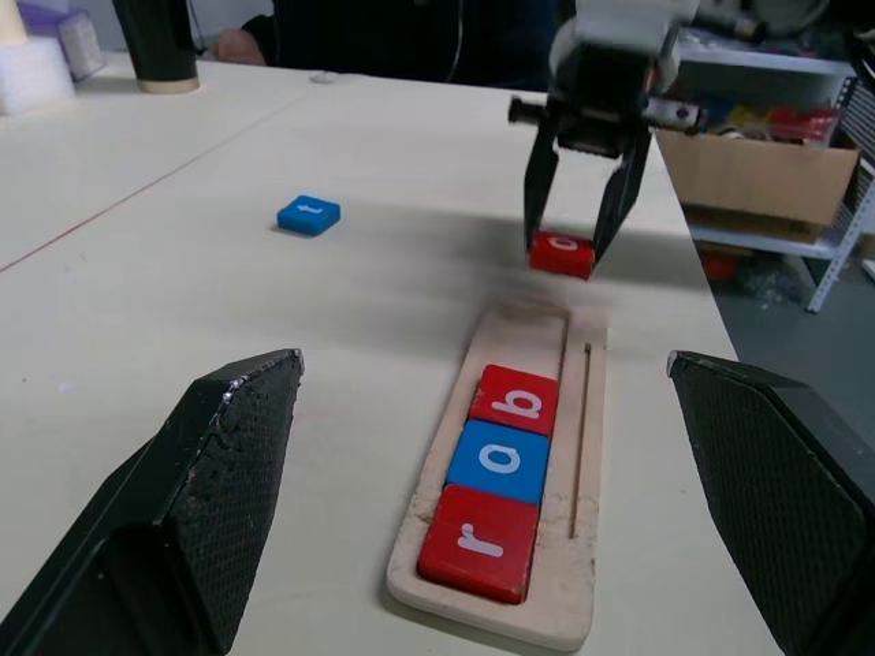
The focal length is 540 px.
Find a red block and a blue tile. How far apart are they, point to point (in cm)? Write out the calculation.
Red block: pixel (479, 545), depth ≈ 16.1 cm
Blue tile: pixel (499, 461), depth ≈ 18.8 cm
Gap in the image plane ≈ 2.1 cm
Depth gap = 18.8 - 16.1 = 2.7 cm
Straight-line distance = √(gap in the image plane² + depth gap²) = √(2.1² + 2.7²) = 3.4 cm
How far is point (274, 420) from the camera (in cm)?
8.6
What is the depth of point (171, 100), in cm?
56.8
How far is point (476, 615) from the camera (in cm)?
14.9
